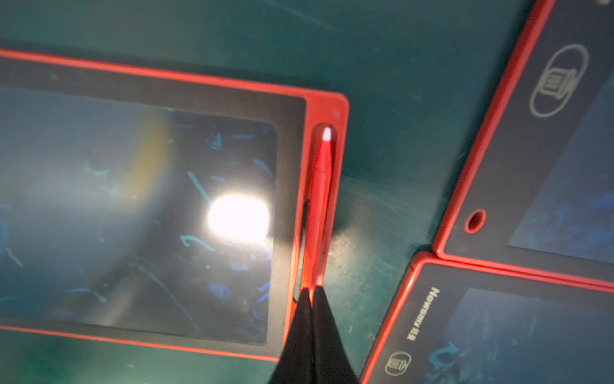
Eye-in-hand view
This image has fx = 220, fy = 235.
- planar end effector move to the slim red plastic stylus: Right by 0 mm; up by 44 mm.
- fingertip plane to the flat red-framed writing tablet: 21 mm.
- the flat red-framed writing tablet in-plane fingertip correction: Left by 99 mm; up by 37 mm.
